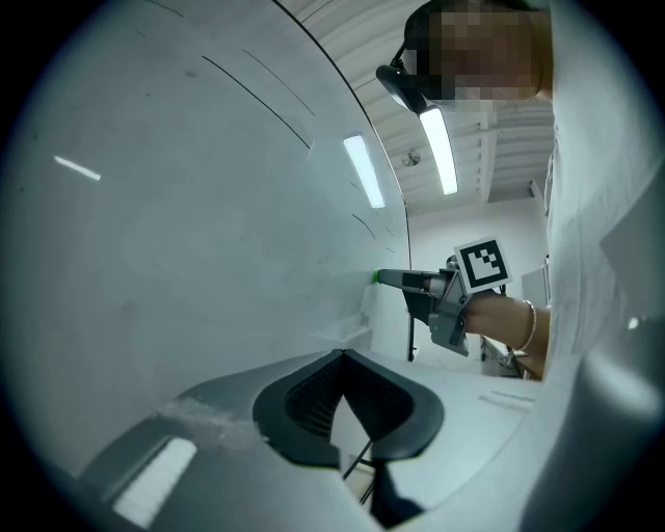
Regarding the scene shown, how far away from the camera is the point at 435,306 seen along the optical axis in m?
0.209

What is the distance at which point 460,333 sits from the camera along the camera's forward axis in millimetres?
164

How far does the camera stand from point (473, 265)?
151mm

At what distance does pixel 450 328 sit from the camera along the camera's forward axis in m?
0.169

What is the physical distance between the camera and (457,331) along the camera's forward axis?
166 millimetres

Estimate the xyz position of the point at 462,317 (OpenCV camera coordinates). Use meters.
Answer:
(0.168, 0.068, 0.165)

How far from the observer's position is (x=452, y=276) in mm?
172

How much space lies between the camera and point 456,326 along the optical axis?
16.7 centimetres

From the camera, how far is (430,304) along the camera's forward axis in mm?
217

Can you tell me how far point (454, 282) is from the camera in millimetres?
164
